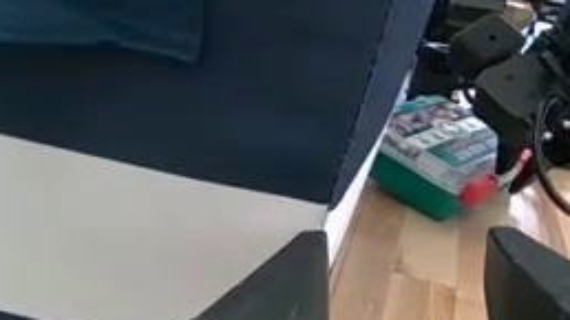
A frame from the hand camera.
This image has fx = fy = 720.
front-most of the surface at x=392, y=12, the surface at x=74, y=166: The surface at x=392, y=12.
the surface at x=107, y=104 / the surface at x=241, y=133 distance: 1.6 in.
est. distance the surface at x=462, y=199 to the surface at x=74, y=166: 17.0 in.
